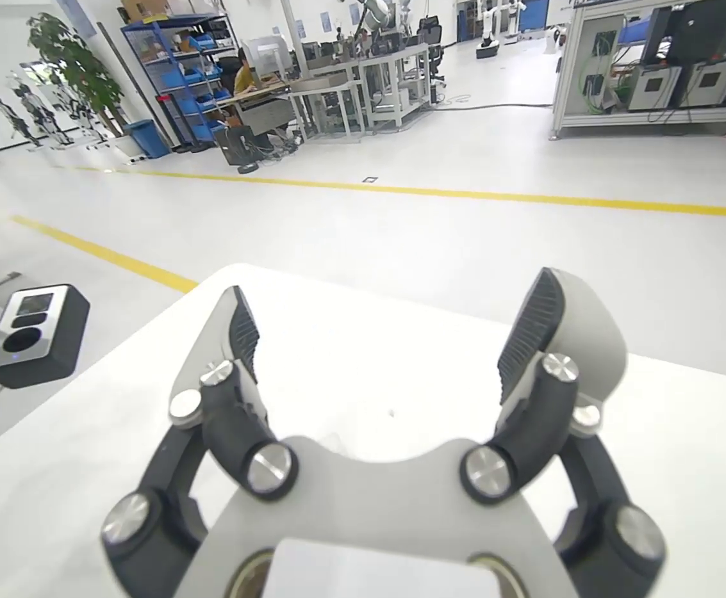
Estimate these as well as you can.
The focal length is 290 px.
From the camera, how far is the white table at <685, 438>? No need to be exact. Tell me briefly.
Answer:
Maybe 0.3 meters.
Let me know the depth of the surface at <143, 278>. No need to be exact. Tell me briefly.
Answer:
Estimated at 2.1 meters.
Distance of the surface at <143, 278> relative to the white table at <685, 438>? No need to be exact. Tell me briefly.
Answer:
Just about 2.7 meters.
